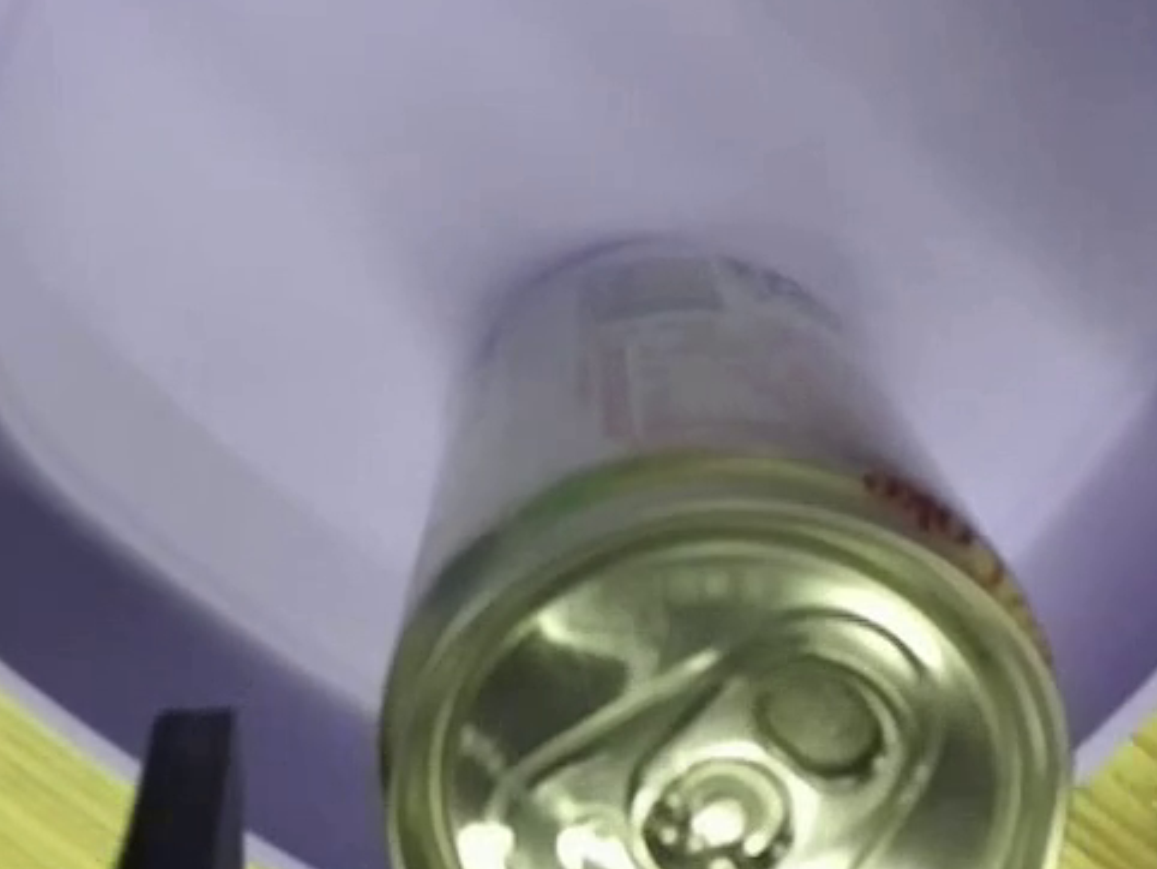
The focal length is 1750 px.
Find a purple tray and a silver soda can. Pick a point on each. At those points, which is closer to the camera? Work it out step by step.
Purple tray: pixel (999, 20), depth ~ 21.6 cm
Silver soda can: pixel (721, 740), depth ~ 13.4 cm
Comparison: 13.4 < 21.6
Closer to the camera: silver soda can
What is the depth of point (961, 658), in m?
0.133
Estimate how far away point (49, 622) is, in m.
0.238
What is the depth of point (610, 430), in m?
0.148
